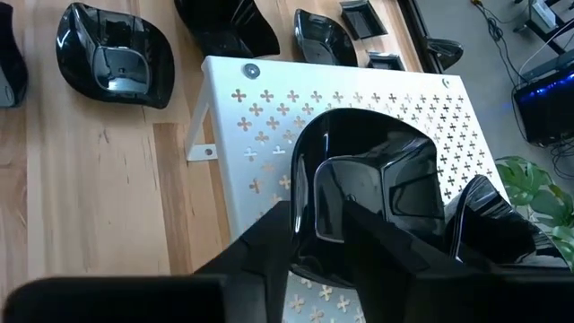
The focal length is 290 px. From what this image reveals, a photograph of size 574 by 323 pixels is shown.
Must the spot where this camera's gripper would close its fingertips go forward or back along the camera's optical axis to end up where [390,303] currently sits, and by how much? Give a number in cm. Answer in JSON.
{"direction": "back", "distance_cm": 4.3}

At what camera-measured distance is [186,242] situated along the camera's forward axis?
0.243 meters

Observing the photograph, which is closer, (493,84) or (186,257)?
(186,257)

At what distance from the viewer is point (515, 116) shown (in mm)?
2326

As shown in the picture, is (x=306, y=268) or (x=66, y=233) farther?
(x=66, y=233)

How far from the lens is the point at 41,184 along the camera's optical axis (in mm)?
213

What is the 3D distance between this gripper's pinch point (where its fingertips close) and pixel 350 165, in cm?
4.5

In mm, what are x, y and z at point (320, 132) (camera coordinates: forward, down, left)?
(137, -14, -14)

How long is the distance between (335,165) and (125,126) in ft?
0.657

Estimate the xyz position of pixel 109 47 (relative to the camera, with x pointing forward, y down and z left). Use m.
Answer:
(0.236, -0.095, 0.149)

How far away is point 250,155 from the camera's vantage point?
14.3 centimetres

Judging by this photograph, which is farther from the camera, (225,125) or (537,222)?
(537,222)

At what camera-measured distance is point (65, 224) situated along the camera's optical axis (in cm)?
21.2

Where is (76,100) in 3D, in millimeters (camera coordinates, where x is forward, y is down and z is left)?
(239, -52, 179)

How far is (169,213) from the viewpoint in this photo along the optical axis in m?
0.244

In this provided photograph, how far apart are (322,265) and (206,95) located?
0.110m

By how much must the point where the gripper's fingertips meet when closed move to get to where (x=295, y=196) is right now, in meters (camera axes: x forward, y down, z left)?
(0.010, -0.005, 0.009)

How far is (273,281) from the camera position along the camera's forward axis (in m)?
0.066

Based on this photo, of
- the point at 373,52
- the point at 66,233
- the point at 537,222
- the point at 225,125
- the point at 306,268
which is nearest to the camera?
the point at 306,268

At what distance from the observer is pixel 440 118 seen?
8.68 inches

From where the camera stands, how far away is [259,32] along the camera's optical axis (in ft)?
1.030

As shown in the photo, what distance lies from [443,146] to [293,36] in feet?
0.787

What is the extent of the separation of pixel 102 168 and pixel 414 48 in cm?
47.4

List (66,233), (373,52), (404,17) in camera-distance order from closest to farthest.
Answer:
(66,233) < (373,52) < (404,17)

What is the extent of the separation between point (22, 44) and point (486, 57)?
2980 mm

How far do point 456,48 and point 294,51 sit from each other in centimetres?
28.7

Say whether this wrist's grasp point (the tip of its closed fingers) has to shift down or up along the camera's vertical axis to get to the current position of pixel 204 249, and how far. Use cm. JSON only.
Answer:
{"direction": "down", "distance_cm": 5.6}
